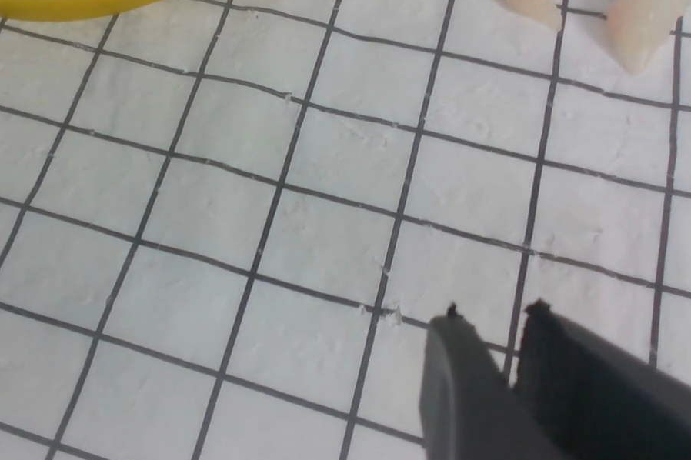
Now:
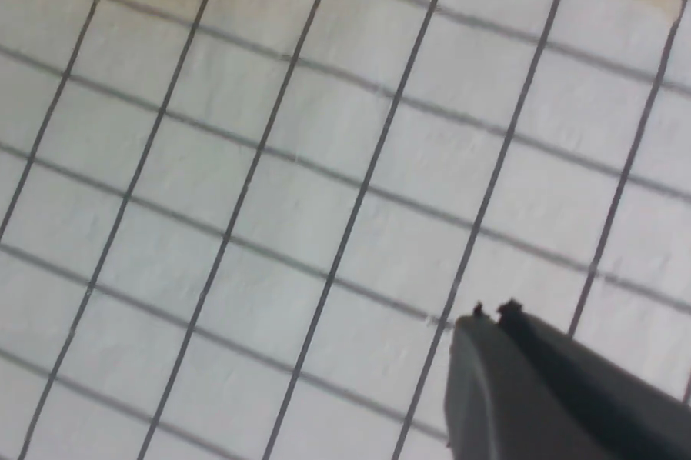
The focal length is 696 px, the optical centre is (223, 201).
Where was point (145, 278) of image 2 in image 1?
[42, 291]
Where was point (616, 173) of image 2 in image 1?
[532, 158]
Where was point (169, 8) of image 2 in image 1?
[72, 37]
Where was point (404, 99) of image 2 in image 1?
[312, 104]
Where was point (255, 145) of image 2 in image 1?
[163, 152]
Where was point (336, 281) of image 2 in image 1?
[259, 277]
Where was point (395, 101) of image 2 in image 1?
[303, 106]
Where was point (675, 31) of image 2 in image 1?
[561, 40]
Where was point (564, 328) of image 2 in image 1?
[506, 310]
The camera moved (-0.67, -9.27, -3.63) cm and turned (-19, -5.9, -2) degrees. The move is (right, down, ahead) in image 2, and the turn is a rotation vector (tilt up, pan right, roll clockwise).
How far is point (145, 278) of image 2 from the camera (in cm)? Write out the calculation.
Match in image 1: (42, 291)
Lens distortion: small
Corrected for the turn = (42, 291) rotated by (19, 5.9, 2) degrees = (116, 53)
Shift in y = 53 − 278 = -225 px
Pixels from centre = 53 − 201 = -148 px
Depth = (focal length × move down − pixels from centre × move ahead) / shift = (696 × (-9.27) − (-148) × (-3.63)) / (-225) = (-6451.92 − 537.24) / (-225) = -6989.16 / (-225) = 31.1 cm
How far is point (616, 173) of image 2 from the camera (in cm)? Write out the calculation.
Match in image 1: (532, 158)
Lens distortion: small
Corrected for the turn = (532, 158) rotated by (19, 5.9, 2) degrees = (658, -83)
Shift in y = -83 − 173 = -256 px
Pixels from centre = -83 − 201 = -284 px
Depth = (focal length × move down − pixels from centre × move ahead) / shift = (696 × (-9.27) − (-284) × (-3.63)) / (-256) = (-6451.92 − 1030.92) / (-256) = -7482.84 / (-256) = 29.2 cm
